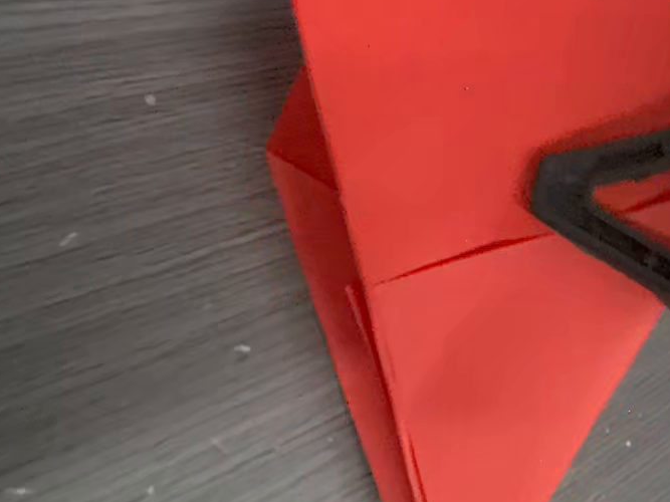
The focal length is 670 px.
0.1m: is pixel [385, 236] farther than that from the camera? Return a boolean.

true

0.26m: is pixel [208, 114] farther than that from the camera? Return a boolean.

false

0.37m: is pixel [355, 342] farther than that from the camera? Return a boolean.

false

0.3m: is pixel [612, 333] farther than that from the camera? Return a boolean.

false

